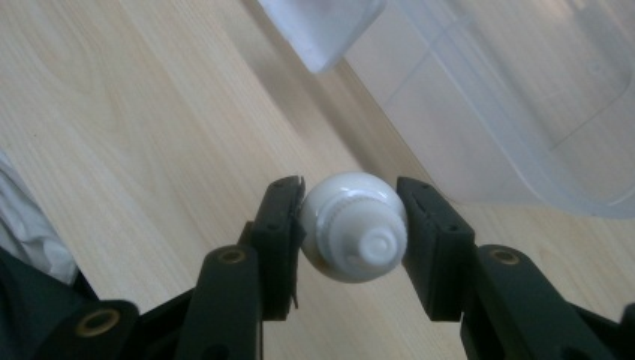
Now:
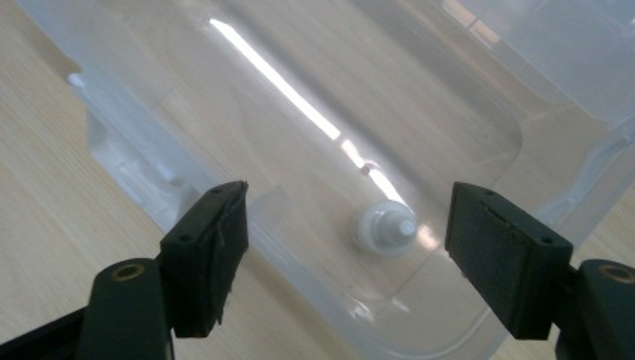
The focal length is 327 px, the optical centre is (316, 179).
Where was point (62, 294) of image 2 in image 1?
[156, 136]
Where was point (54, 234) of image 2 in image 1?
[156, 75]
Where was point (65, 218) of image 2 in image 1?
[169, 61]
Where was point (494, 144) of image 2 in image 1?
[602, 82]
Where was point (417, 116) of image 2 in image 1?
[533, 38]
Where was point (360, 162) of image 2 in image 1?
hidden
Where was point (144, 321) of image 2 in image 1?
on the gripper
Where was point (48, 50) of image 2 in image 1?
out of view
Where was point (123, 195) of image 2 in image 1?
[232, 51]
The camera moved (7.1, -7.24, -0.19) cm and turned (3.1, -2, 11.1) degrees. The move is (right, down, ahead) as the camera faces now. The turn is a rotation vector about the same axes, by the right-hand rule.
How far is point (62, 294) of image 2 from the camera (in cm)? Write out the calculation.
In image 1: (156, 136)
Lens distortion: small
Without the rotation = (156, 136) rotated by (-3.1, 2, -11.1) degrees = (167, 184)
Parallax in y = 184 − 294 = -110 px
Pixels from centre = 184 − 179 = 5 px
Depth = (focal length × move down − pixels from centre × move ahead) / parallax = (327 × (-7.24) − 5 × (-0.19)) / (-110) = (-2367.48 − (-0.95)) / (-110) = -2366.53 / (-110) = 21.5 cm
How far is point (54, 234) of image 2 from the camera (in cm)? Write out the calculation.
In image 1: (156, 75)
Lens distortion: small
Without the rotation = (156, 75) rotated by (-3.1, 2, -11.1) degrees = (157, 126)
Parallax in y = 126 − 234 = -108 px
Pixels from centre = 126 − 179 = -53 px
Depth = (focal length × move down − pixels from centre × move ahead) / parallax = (327 × (-7.24) − (-53) × (-0.19)) / (-108) = (-2367.48 − 10.07) / (-108) = -2377.55 / (-108) = 22.0 cm
